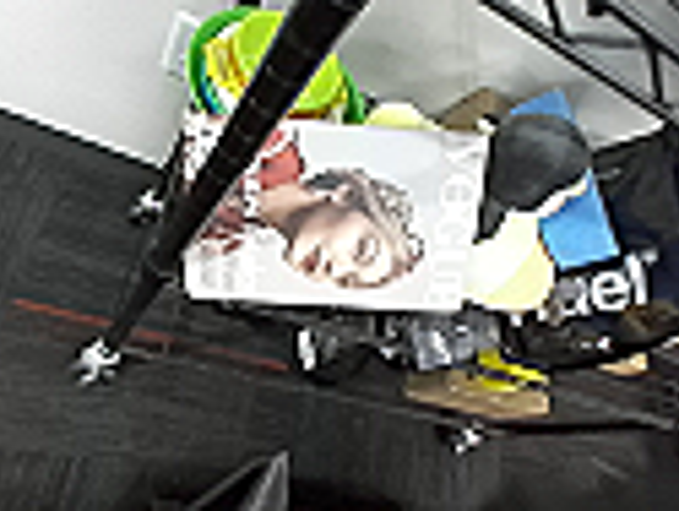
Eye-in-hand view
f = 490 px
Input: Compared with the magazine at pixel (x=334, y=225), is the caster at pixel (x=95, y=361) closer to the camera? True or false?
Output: False.
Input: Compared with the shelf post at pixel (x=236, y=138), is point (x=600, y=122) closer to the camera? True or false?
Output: False.
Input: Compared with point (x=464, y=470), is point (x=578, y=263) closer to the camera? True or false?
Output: True.
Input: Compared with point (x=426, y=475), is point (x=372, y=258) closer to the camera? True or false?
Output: True.
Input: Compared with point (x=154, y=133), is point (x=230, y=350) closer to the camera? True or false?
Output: False.
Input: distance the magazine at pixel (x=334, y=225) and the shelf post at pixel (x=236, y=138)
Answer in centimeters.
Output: 18.0 centimeters.
